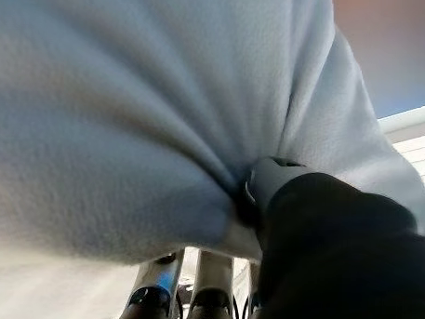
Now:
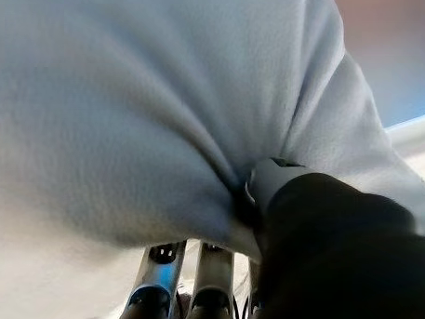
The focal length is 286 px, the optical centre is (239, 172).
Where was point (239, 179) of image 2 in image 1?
moved
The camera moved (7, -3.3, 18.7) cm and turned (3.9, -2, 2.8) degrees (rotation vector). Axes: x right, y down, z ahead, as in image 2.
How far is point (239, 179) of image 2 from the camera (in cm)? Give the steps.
In image 1: it moved, so can't triangulate
Depth ≈ 11.0 cm
